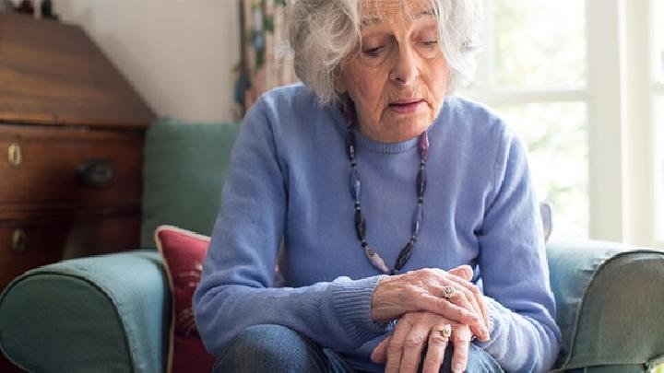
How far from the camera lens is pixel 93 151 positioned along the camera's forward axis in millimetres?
2174

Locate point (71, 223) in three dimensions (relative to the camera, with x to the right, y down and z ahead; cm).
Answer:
(-72, 10, 212)

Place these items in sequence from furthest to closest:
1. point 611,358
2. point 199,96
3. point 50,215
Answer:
point 199,96
point 50,215
point 611,358

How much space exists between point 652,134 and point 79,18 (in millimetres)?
1894

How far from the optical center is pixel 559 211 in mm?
2391

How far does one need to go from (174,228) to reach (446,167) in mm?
672

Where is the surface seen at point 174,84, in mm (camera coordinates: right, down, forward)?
(-526, -342, 2576)

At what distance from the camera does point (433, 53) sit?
4.52ft

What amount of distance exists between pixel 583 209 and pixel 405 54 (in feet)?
4.08

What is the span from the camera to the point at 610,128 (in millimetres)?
2191

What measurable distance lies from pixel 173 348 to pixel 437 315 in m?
0.71

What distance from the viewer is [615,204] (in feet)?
7.17

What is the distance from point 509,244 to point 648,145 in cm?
102

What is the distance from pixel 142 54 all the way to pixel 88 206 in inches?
26.4

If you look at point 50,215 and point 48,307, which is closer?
point 48,307

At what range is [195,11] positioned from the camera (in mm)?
2535

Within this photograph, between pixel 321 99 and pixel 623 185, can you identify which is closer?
pixel 321 99

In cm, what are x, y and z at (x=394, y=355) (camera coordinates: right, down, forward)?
(9, 24, 111)

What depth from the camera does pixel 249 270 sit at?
51.6 inches

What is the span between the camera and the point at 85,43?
2457 mm

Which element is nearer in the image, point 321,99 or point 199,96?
point 321,99

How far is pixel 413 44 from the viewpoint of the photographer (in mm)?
1359

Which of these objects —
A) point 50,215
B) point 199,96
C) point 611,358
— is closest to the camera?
point 611,358
